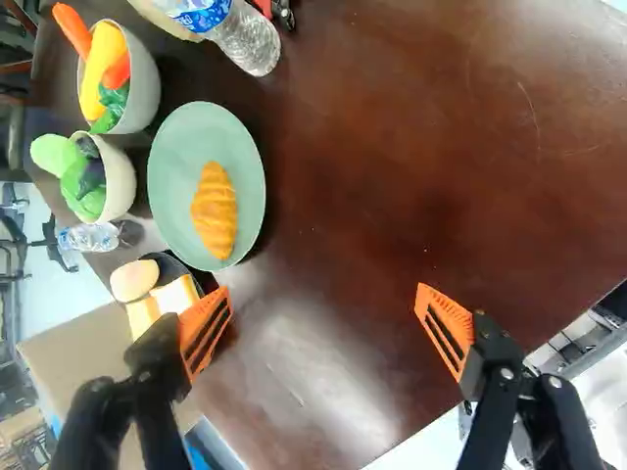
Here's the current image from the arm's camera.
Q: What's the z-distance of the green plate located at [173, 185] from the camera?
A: 39.0cm from the camera.
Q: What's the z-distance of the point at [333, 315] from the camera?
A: 31.4cm from the camera.
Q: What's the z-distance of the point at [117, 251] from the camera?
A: 51.3cm from the camera.
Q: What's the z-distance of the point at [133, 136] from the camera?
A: 43.7cm from the camera.
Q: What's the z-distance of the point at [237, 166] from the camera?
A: 33.5cm from the camera.
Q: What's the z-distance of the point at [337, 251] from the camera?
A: 29.8cm from the camera.
